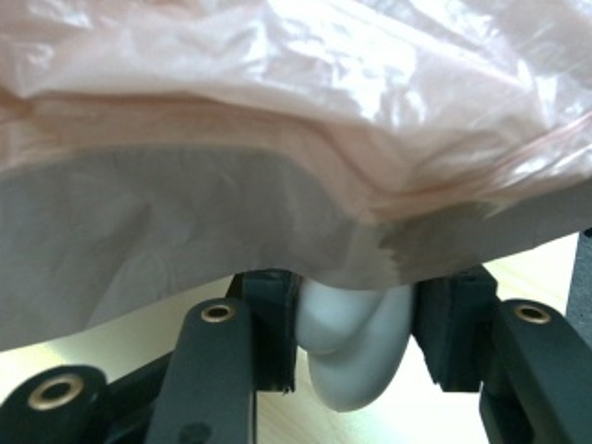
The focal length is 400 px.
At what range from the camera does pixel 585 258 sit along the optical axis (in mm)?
1193

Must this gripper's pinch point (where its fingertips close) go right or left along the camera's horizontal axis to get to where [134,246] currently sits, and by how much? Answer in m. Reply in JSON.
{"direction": "left", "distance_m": 0.043}

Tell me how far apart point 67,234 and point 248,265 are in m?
0.030

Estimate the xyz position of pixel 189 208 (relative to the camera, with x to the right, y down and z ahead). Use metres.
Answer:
(-0.017, -0.002, 0.067)

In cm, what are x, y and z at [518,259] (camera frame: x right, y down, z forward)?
(19.5, 3.3, 34.0)

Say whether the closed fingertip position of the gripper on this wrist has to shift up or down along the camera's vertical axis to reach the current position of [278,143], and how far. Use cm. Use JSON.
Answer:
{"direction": "up", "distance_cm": 1.8}

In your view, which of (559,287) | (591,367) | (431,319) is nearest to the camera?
(591,367)

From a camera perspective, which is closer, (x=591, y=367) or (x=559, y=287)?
(x=591, y=367)

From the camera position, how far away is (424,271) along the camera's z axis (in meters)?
0.071

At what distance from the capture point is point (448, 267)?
0.071 metres

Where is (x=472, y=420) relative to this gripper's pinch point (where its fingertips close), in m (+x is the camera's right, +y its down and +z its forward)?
(0.098, 0.120, 0.137)

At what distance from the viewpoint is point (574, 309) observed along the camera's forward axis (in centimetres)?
106.8

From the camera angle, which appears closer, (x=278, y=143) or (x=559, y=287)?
(x=278, y=143)

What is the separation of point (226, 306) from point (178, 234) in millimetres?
16

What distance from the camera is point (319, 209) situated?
65mm

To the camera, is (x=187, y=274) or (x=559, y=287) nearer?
(x=187, y=274)

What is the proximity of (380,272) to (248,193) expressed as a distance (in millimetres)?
27

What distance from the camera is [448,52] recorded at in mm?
60

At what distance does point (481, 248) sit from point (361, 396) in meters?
0.041

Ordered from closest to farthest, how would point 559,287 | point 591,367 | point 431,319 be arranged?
point 591,367 → point 431,319 → point 559,287

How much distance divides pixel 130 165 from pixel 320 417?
22.8cm

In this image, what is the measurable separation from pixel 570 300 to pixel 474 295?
127.5 cm

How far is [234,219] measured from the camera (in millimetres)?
69

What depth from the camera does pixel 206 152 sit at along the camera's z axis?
0.061 meters

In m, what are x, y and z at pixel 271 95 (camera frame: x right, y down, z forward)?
(-0.004, -0.018, 0.059)

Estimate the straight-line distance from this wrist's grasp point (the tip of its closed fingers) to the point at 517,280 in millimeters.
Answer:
276

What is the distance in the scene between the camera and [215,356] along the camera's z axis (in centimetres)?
6.2
